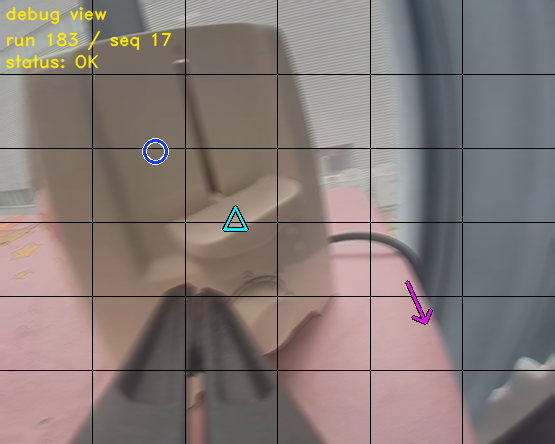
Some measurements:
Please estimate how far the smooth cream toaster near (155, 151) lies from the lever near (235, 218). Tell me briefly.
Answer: roughly 1.4 in
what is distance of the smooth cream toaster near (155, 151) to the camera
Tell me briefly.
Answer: It's roughly 3.3 in from the lens.
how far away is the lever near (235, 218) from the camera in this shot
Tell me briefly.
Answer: 3.8 in from the camera.
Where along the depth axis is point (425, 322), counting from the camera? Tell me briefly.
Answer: 6.1 in, roughly.
